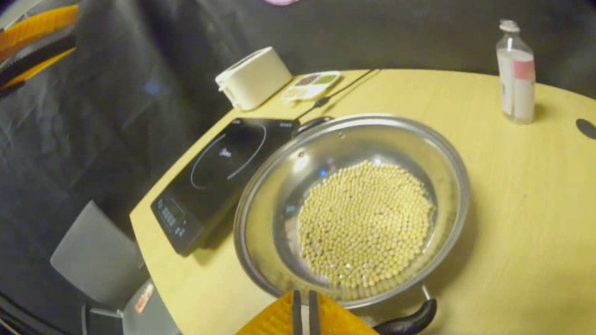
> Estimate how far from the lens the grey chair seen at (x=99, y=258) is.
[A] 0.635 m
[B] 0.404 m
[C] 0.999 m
[A]
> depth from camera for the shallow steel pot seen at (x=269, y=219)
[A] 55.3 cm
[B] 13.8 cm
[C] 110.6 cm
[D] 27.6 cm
[D]
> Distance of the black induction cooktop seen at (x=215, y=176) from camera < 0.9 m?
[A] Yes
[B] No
[A]
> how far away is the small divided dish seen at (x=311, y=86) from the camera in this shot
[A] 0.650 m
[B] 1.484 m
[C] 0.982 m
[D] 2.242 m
[A]
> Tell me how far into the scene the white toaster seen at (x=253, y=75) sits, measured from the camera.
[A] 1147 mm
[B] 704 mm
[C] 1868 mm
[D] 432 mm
[B]
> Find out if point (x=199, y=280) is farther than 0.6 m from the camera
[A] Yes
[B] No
[B]
